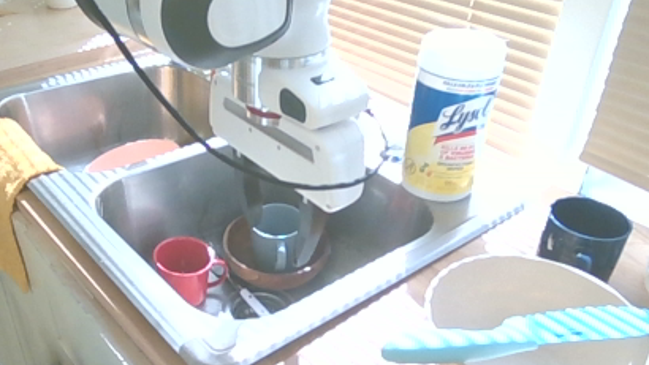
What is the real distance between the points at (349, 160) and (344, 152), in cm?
0.9
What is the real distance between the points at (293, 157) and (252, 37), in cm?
13.6
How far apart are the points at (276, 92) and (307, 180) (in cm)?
8.5
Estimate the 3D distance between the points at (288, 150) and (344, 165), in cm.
6.3
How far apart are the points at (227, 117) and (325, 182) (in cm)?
15.7
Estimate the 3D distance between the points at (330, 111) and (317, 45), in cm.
6.0
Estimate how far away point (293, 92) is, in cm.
49.9
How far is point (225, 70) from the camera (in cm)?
60.9
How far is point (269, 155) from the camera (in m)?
0.589
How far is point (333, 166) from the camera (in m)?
0.512
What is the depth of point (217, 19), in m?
0.424
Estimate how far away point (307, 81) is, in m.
0.508
